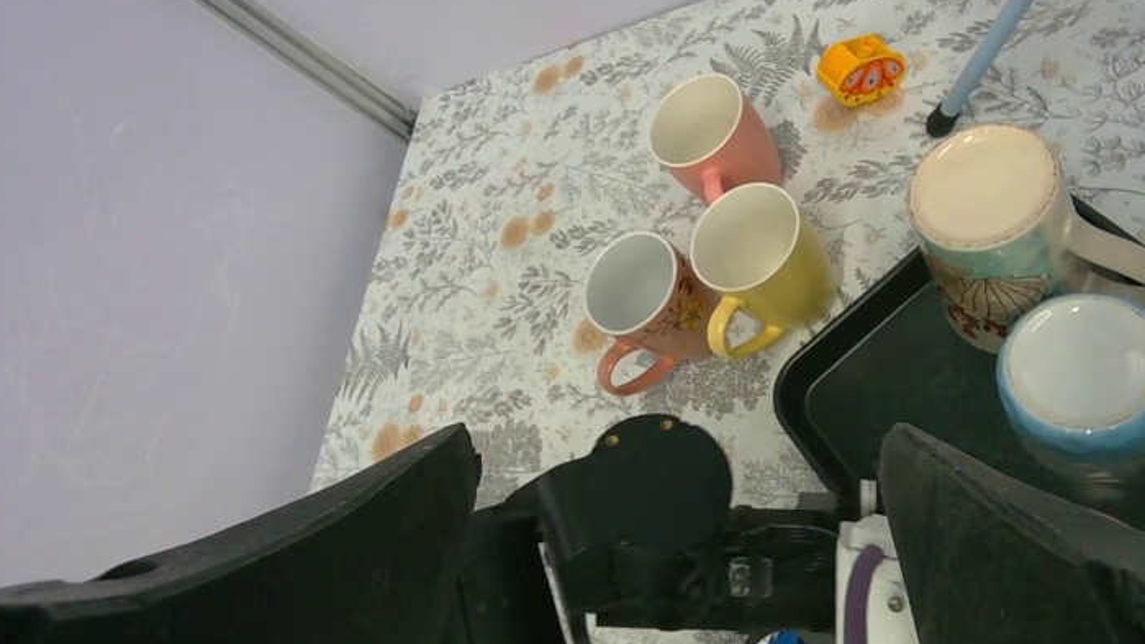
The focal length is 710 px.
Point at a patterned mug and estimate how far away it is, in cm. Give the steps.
Position in the image: (628, 284)
Edges: (640, 233), (663, 377)
Apparent size = √((663 - 640)² + (377 - 233)²) = 146 px
Physical size ≈ 11.7 cm
Distance = focal length · physical size / apparent size = 710 · 11.7 / 146 = 56.9 cm
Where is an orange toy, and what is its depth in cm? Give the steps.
Position in the image: (859, 66)
Edges: (834, 95), (885, 44)
Apparent size = √((885 - 834)² + (95 - 44)²) = 72 px
Physical size ≈ 5.6 cm
Distance = focal length · physical size / apparent size = 710 · 5.6 / 72 = 55.2 cm
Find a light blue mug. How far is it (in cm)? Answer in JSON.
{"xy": [1099, 371], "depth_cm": 34.6}
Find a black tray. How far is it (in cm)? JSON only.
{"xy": [888, 371], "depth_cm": 49.7}
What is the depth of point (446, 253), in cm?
81.5
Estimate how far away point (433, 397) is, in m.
0.74
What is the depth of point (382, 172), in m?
0.97
